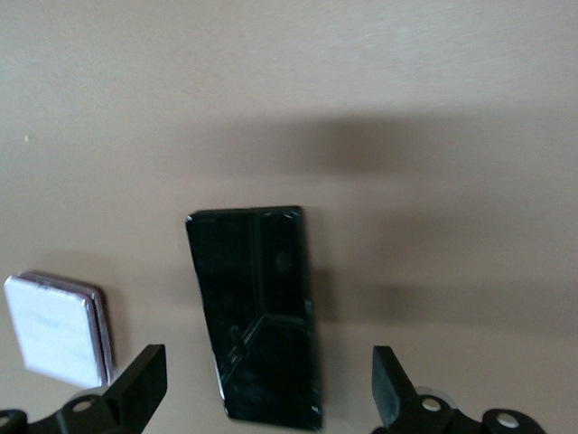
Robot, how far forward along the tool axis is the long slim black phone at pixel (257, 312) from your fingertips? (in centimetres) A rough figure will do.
5 centimeters
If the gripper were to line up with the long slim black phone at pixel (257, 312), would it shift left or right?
Left
